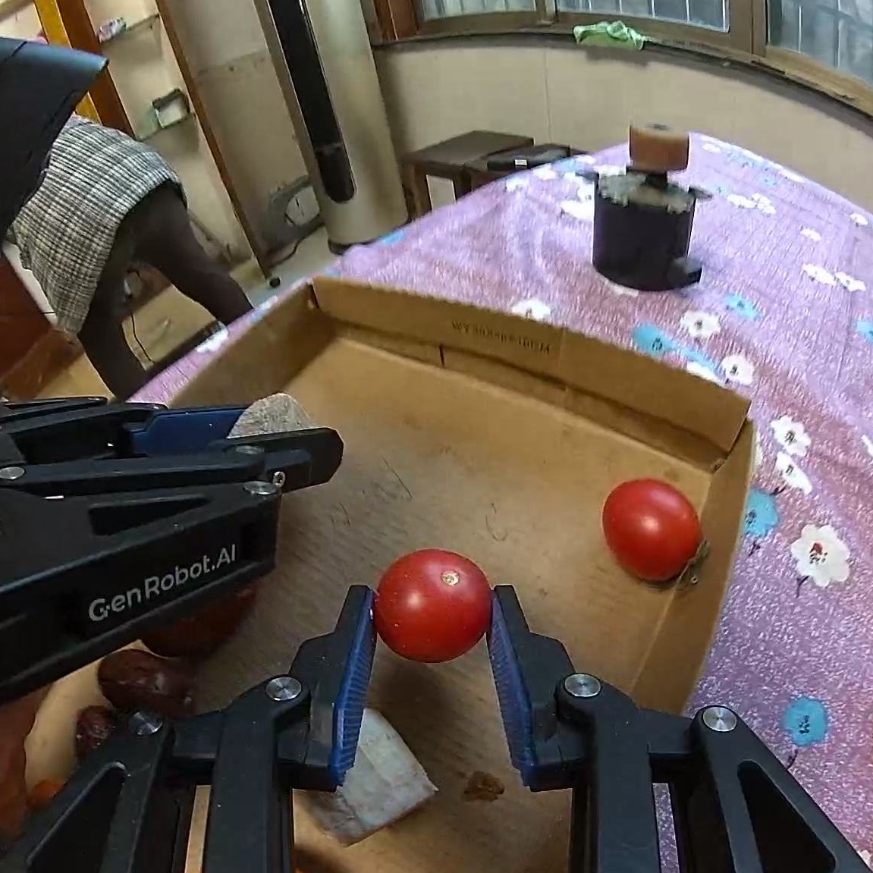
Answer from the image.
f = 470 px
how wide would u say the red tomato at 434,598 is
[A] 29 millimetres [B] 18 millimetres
[A]

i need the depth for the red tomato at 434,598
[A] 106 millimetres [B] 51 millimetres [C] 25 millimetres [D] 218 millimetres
[A]

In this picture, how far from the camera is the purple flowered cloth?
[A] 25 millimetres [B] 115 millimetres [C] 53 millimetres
[B]

